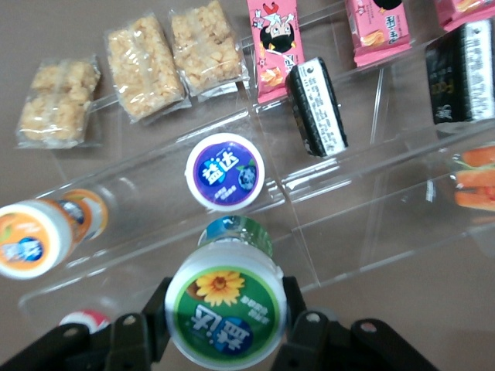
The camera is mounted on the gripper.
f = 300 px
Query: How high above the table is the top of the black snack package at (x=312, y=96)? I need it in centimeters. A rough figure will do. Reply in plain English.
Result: The top of the black snack package at (x=312, y=96) is 14 cm above the table.
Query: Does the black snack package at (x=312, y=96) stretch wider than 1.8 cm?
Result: Yes.
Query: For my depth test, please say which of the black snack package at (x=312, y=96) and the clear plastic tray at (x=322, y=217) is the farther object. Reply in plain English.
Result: Of the two, the black snack package at (x=312, y=96) and the clear plastic tray at (x=322, y=217), the farther is the clear plastic tray.
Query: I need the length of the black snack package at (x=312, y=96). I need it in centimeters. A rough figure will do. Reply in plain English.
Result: The estimate for the length of the black snack package at (x=312, y=96) is 7 cm.
